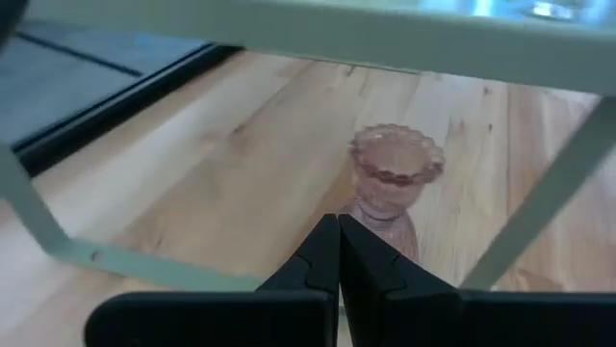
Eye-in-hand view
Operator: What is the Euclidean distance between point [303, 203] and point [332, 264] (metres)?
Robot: 0.170 metres
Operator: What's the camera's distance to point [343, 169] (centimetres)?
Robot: 26.8 centimetres
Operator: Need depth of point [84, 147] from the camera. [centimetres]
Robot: 28.0 centimetres
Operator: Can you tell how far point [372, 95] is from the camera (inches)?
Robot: 13.9 inches
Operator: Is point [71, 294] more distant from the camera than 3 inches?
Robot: yes
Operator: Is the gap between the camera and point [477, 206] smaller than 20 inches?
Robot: yes
